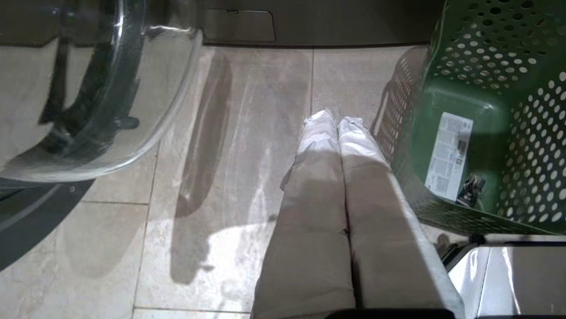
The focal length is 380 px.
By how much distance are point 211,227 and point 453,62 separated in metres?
0.606

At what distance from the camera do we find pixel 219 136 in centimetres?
84.2

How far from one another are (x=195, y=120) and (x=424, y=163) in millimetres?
509

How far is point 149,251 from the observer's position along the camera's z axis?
2.559ft

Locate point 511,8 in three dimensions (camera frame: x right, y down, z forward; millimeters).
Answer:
(382, -252, 606)

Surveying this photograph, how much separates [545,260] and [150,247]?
0.683 meters

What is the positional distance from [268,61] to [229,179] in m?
0.296

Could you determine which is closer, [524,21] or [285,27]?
[524,21]

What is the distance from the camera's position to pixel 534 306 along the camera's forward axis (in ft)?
1.617

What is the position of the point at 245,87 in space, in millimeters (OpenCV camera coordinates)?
(-87, -166, 874)

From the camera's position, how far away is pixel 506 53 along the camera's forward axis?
696 millimetres

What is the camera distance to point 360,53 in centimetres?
88.7

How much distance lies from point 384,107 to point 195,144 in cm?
42.6

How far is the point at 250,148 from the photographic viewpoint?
0.831m

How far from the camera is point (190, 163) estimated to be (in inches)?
32.55

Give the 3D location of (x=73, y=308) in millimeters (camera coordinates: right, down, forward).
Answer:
(-403, 285, 759)

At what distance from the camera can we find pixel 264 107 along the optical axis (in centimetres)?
85.8

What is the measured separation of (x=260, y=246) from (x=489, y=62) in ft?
1.934

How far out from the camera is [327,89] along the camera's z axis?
0.864 meters

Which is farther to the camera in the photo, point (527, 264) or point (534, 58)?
point (534, 58)

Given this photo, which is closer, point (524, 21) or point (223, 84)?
point (524, 21)
